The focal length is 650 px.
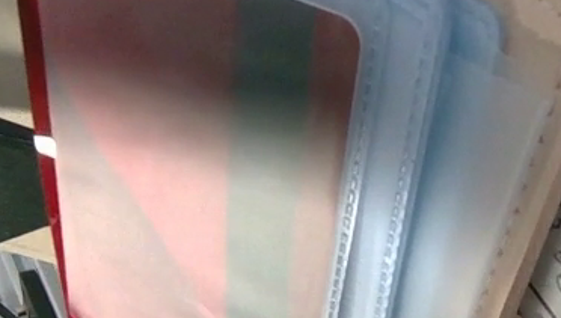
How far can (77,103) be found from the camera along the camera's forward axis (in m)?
0.105

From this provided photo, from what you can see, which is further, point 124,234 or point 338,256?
point 124,234

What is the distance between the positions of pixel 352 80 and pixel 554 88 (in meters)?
0.024

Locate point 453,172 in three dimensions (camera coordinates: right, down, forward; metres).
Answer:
(0.020, 0.001, 0.074)

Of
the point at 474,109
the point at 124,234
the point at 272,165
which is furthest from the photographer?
the point at 124,234

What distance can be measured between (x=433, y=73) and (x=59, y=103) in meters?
0.060

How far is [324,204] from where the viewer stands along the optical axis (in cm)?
8.7

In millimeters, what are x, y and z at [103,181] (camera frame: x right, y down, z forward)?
(-27, 4, 110)

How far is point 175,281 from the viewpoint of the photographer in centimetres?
11.3

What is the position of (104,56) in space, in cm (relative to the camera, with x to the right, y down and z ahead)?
(-2.3, -1.4, 9.8)

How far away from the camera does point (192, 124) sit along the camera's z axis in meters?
0.095

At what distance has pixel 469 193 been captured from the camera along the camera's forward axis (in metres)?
0.073

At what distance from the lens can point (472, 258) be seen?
0.074m

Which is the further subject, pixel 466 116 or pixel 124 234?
pixel 124 234

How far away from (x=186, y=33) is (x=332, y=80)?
0.022 metres

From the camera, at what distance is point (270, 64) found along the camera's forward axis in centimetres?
8.4

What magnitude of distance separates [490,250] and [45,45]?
0.228 ft

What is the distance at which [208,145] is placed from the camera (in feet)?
0.312

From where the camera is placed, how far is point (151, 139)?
100mm

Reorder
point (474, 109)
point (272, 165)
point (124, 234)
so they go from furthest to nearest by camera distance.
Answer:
point (124, 234), point (272, 165), point (474, 109)

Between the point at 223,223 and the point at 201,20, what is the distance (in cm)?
3.0

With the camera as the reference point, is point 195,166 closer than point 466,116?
No

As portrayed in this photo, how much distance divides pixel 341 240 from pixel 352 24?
0.029 m
